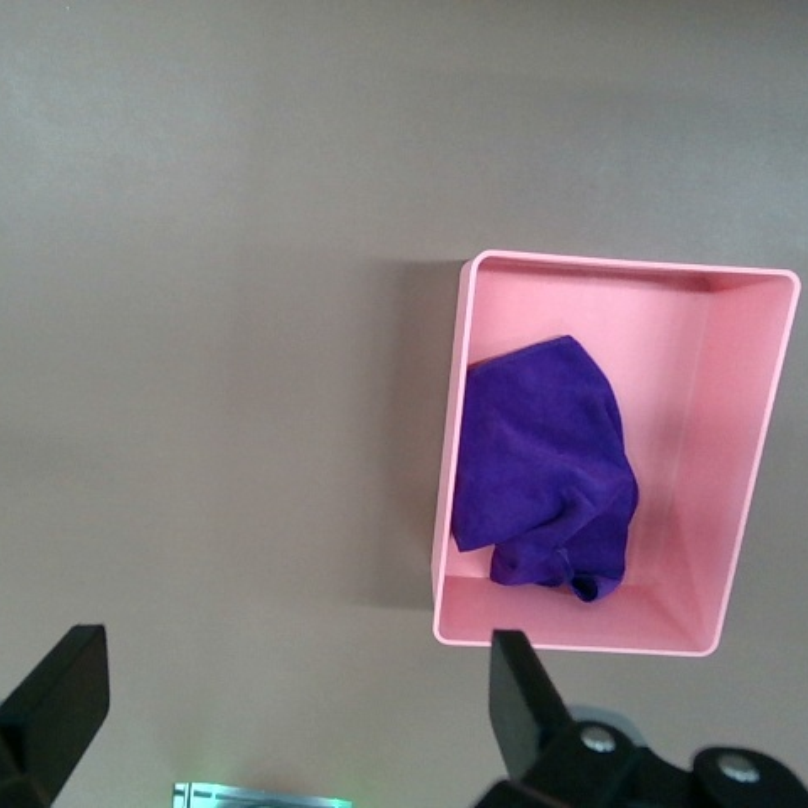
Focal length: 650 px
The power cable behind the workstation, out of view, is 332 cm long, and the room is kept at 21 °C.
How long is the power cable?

The power cable is 332 cm long.

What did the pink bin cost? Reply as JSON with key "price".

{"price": "can't tell from the photo"}

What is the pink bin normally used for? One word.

Storage

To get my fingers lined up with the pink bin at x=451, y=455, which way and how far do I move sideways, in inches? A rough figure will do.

Around 4 inches to the right.

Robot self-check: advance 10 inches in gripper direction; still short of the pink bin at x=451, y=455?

yes

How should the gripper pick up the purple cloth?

Pinch a raised fold

